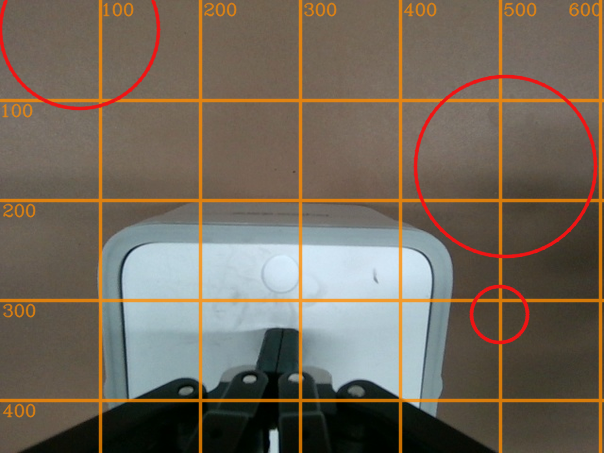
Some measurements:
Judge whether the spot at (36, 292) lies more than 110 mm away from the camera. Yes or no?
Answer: Yes.
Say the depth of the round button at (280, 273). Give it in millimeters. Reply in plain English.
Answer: Around 155 mm.
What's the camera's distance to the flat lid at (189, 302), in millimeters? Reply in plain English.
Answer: Close to 152 mm.
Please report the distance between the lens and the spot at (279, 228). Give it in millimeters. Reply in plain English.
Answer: I'd estimate 143 mm.
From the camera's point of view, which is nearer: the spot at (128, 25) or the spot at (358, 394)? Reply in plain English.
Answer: The spot at (358, 394) is the nearer one.
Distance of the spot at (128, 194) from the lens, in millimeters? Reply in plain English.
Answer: The depth is 254 mm.
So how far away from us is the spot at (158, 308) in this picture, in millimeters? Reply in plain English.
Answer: That's 148 mm.
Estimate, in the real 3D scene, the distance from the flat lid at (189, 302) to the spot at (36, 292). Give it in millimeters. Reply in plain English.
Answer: 187 mm or so.
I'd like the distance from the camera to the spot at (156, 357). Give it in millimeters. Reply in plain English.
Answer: Approximately 154 mm.
